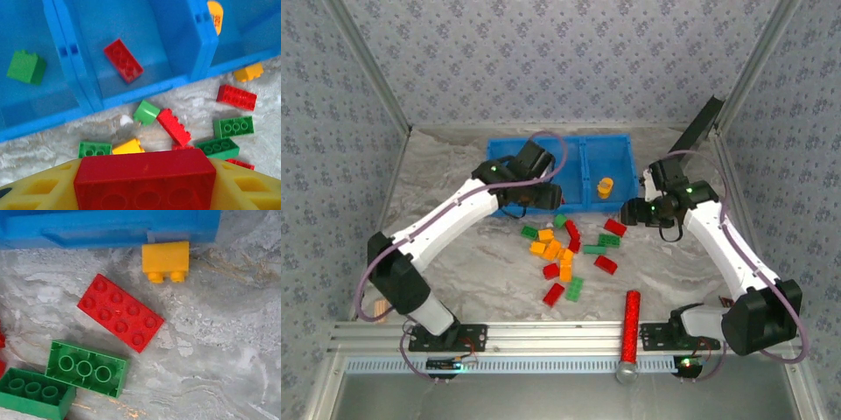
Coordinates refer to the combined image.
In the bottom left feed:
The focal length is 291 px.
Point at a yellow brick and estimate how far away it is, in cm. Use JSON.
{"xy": [165, 261], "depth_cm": 19.7}
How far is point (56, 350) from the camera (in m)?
0.24
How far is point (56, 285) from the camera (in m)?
0.25
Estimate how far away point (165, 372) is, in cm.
23.6
